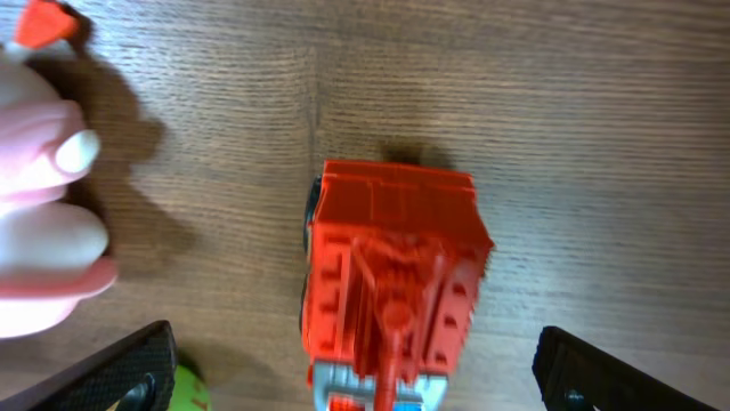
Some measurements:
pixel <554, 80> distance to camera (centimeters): 13.5
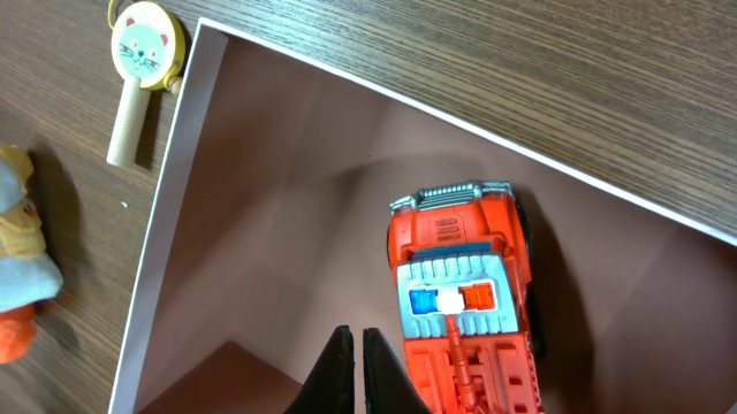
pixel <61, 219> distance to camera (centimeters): 28.3
